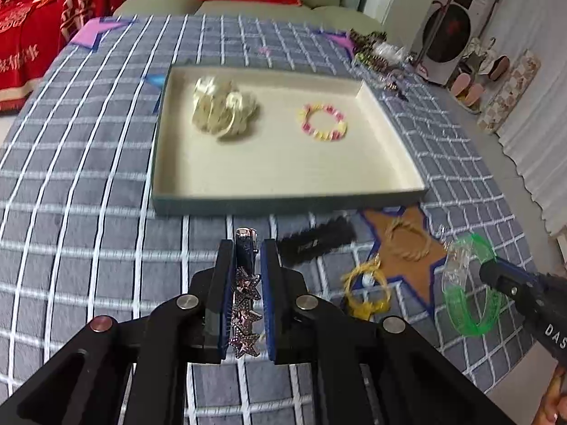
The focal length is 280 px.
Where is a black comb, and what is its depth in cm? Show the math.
Location: (314, 239)
Opposite edges: (311, 227), (322, 256)
Size in pixels = sqrt((322 - 311)^2 + (256 - 227)^2) = 31 px
Real size ≈ 2.9 cm
Depth = focal length * real size / size in pixels = 280 * 2.9 / 31 = 26.2 cm
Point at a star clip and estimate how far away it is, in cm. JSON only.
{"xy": [245, 301], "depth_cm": 11.8}
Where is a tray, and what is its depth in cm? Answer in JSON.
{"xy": [282, 204], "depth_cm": 24.5}
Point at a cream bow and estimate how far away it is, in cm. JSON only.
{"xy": [223, 110], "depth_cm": 29.5}
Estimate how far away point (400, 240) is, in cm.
26.6
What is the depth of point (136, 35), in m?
0.46
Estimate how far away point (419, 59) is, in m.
1.44
